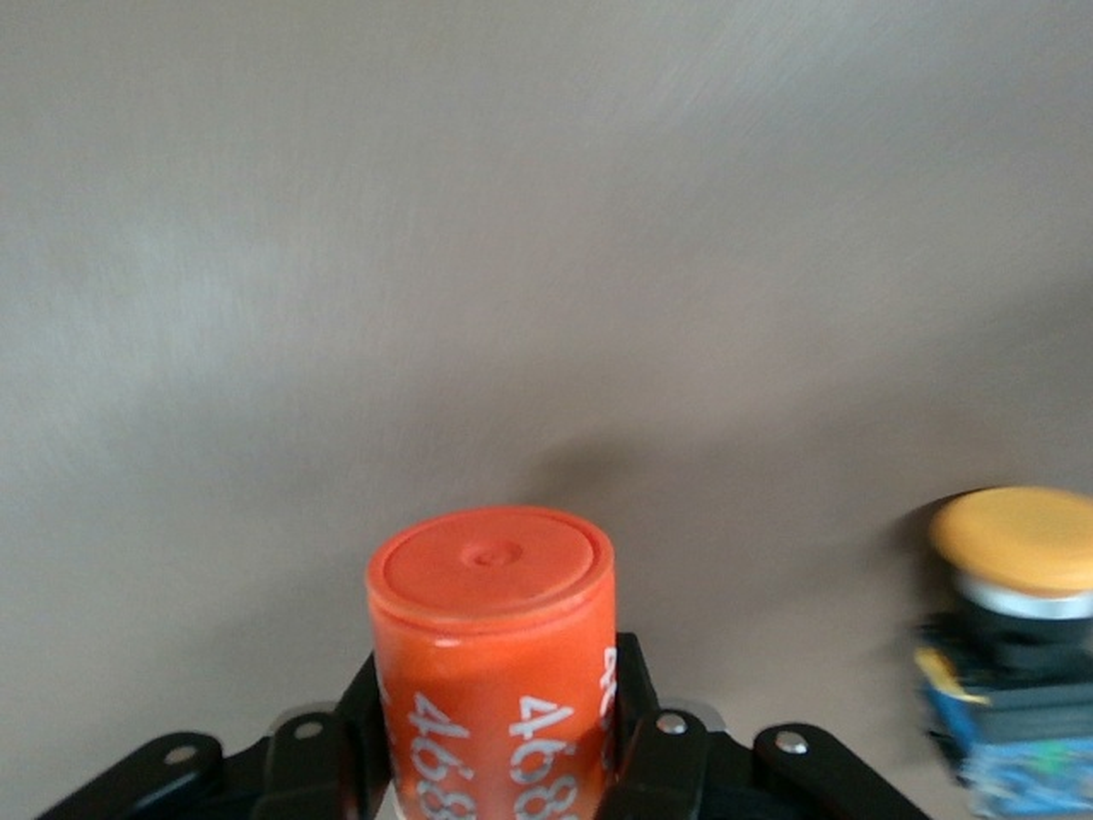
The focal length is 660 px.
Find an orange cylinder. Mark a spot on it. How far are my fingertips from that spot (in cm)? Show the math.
Where the fingertips would meet: at (510, 667), depth ≈ 16.4 cm
Orange cylinder: at (490, 598), depth ≈ 10.7 cm
Ahead = object depth − fingertip depth = 10.7 − 16.4 = -5.7 cm
Right of the fingertips ≈ 0.1 cm
Down from the fingertips ≈ -3.3 cm
Total distance = √(ahead² + right² + down²) = √((-5.7)² + 0.1² + (-3.3)²) = 6.6 cm
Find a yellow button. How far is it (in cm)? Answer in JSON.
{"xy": [1022, 538], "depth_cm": 15.0}
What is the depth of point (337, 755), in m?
0.107
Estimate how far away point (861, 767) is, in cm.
10.1
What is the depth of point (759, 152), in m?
0.145
